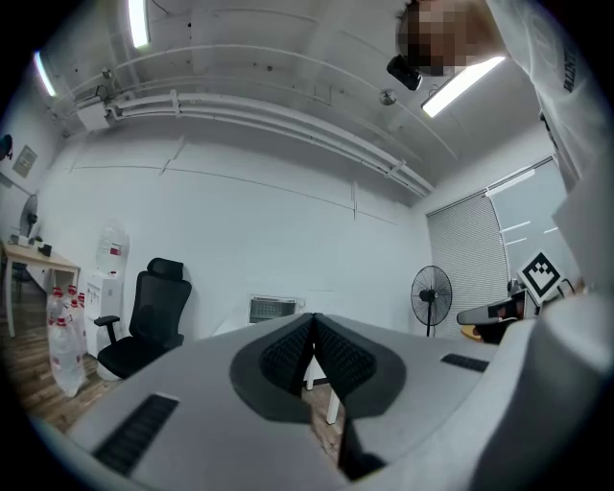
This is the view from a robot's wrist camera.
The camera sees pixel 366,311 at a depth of 158 centimetres.
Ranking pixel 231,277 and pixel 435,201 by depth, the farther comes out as pixel 435,201.
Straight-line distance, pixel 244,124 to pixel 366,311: 264 centimetres.
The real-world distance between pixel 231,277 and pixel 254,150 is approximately 160 centimetres.
